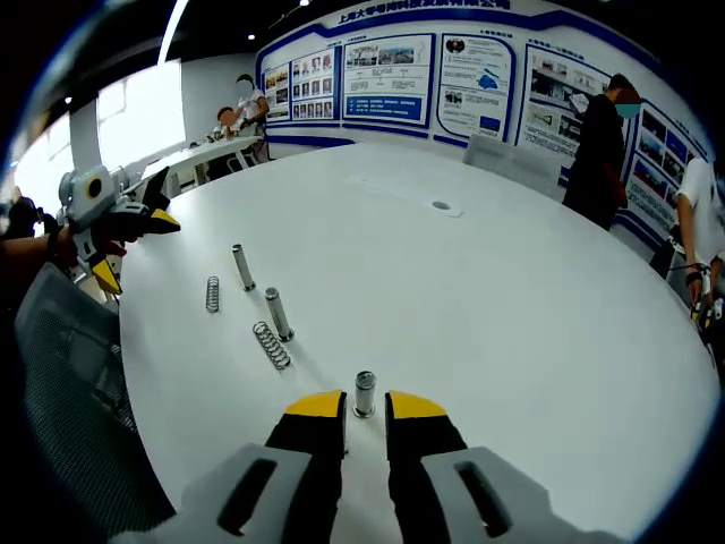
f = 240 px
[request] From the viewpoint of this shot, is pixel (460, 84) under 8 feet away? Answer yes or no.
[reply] Yes.
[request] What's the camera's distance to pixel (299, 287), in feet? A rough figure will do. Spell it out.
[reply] One foot.
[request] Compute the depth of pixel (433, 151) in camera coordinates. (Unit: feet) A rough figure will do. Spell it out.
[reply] Seven feet.
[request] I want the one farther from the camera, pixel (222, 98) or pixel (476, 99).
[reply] Pixel (222, 98).
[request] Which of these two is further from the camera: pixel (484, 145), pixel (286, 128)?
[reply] Pixel (286, 128).
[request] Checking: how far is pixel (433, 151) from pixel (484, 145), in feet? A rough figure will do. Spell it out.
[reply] Five feet.
